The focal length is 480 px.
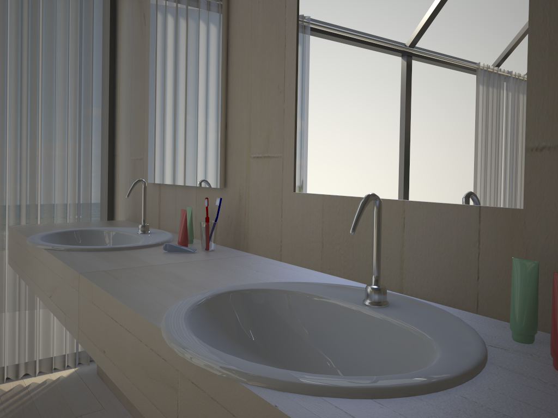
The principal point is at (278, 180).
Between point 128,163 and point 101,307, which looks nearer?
point 101,307

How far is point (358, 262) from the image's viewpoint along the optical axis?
1169 millimetres

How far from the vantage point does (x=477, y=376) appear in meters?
0.63

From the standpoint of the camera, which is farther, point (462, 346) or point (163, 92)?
point (163, 92)

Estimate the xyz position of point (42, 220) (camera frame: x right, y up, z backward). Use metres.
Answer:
(-1.16, -0.20, -2.37)

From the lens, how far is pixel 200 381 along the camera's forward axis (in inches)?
27.1

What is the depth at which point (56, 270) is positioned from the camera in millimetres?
1416

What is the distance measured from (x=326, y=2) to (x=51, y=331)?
2037 millimetres

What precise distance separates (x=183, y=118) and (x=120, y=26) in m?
1.00

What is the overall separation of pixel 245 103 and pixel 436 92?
28.7 inches

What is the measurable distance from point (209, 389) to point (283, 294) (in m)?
0.38

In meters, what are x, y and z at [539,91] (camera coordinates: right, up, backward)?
(0.45, 0.15, -0.83)

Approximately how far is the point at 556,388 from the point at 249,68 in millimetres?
1225

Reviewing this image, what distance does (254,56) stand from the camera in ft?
5.04

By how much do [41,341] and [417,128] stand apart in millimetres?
2185

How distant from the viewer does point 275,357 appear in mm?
978

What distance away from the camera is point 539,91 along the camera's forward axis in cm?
83

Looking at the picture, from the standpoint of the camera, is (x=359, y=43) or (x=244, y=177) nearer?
(x=359, y=43)

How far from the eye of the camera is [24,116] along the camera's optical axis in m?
2.30

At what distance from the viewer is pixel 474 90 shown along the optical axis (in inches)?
36.7

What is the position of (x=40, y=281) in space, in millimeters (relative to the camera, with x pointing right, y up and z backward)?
(-796, -339, -1606)

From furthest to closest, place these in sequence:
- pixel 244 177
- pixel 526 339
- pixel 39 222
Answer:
1. pixel 39 222
2. pixel 244 177
3. pixel 526 339

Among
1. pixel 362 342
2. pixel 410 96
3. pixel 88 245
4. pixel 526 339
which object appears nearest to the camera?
pixel 526 339
